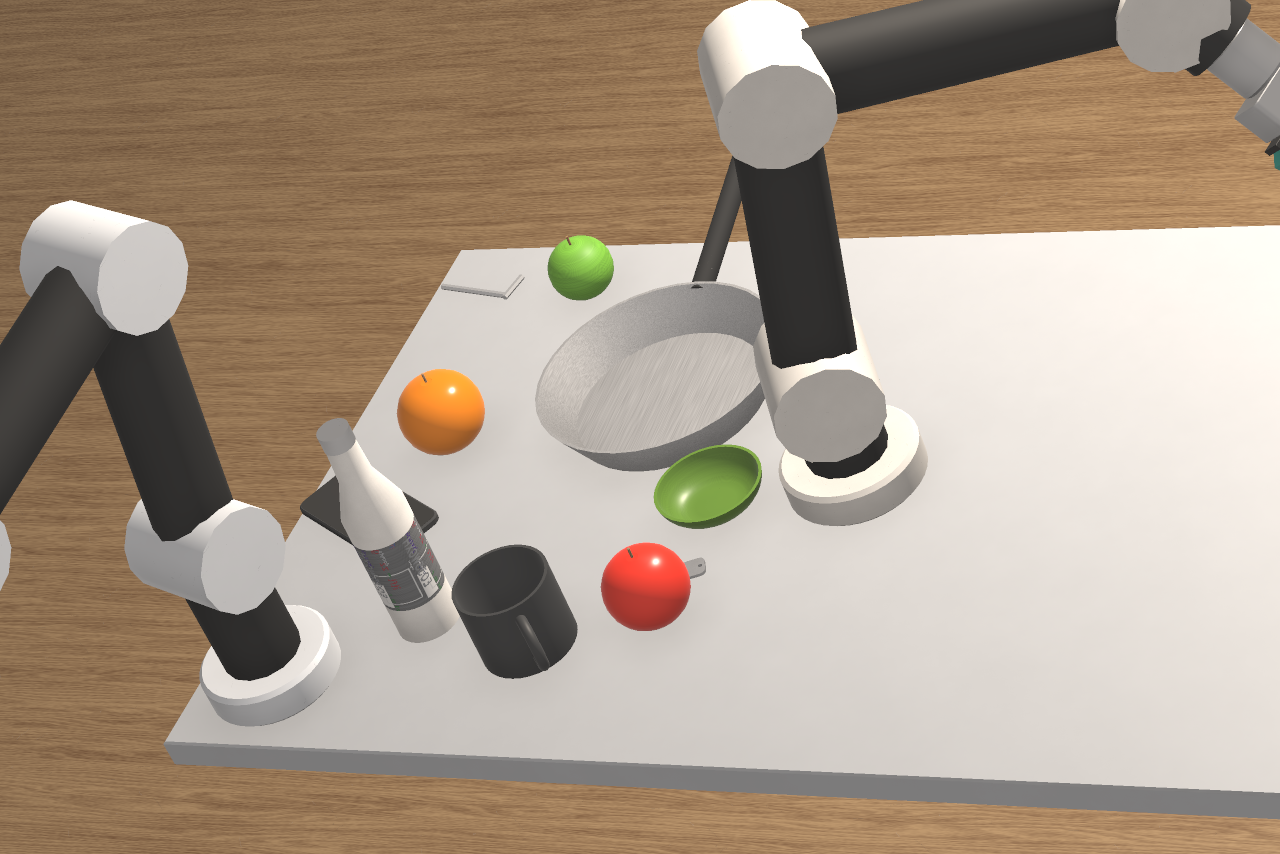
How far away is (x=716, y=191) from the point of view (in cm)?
499.9

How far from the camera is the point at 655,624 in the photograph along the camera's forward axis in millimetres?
3245

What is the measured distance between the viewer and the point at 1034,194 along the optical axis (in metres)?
4.752

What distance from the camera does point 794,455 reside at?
3.336 m

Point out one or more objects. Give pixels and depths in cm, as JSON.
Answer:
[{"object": "mug", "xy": [514, 611], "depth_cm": 324.1}, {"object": "bowl", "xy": [709, 486], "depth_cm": 339.4}]

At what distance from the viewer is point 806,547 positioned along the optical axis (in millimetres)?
3290

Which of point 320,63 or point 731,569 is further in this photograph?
point 320,63

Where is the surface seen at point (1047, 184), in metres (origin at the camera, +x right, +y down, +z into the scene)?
(0.514, -0.306, 4.759)

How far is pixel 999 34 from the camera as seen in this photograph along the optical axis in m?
3.105

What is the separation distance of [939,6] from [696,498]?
536 mm

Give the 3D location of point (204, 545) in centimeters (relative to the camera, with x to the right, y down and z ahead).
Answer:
(-37.4, 10.2, 323.7)

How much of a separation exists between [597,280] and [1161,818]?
2.680 ft

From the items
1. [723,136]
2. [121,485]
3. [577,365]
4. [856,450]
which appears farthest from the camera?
[121,485]

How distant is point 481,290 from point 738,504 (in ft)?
1.762

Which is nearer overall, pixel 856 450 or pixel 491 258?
pixel 856 450

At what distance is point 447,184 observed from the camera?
17.182ft

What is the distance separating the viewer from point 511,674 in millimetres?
3286

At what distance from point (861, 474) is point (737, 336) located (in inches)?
12.28
